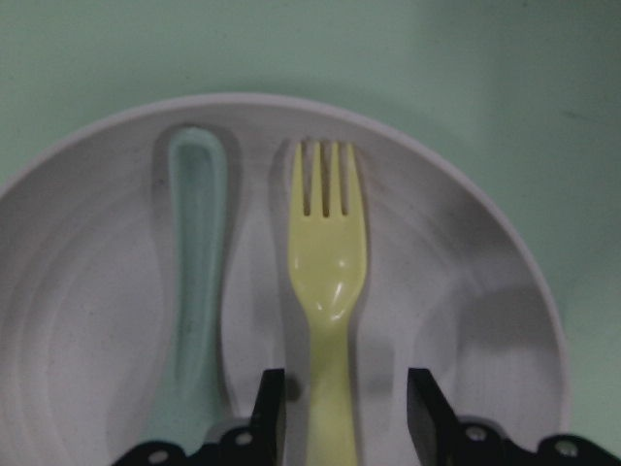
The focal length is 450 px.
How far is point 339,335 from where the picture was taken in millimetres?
147

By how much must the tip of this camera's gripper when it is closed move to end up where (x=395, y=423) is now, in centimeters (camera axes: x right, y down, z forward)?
(1.8, 1.2, 0.6)

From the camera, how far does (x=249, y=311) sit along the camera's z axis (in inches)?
6.13

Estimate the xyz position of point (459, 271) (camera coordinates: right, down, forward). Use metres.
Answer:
(0.048, 0.014, 0.152)

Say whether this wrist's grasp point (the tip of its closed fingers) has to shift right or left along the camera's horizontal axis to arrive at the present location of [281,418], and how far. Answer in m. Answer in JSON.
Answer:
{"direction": "left", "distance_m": 0.022}

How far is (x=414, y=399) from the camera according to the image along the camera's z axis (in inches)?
5.73

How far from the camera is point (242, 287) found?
0.506 ft

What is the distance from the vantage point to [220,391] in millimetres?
160

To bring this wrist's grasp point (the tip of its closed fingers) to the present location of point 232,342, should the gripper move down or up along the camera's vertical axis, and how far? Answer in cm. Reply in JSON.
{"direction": "up", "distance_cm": 2.1}

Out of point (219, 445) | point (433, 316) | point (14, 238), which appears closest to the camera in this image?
point (219, 445)

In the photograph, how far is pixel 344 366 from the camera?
0.151 meters

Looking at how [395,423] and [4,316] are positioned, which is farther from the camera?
[395,423]

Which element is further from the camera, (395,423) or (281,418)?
(395,423)

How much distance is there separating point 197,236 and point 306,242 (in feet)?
0.117

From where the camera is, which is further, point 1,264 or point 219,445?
point 1,264

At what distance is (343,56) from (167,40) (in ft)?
0.182

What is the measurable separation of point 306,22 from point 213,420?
0.445 feet

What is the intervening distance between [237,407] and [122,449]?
0.045 m

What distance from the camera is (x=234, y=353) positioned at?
0.158 m

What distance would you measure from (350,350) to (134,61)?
12.0cm

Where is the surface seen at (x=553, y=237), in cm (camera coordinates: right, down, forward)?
(8.3, 0.3, 15.6)

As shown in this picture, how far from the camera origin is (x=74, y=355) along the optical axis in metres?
0.155

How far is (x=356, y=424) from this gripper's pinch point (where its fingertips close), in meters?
0.013

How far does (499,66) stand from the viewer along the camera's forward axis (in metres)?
0.146

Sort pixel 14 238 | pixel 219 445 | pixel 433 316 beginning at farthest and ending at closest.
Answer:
pixel 433 316, pixel 14 238, pixel 219 445

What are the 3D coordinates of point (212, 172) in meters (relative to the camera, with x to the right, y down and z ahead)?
(-0.033, -0.018, 0.141)

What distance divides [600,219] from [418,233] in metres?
0.065
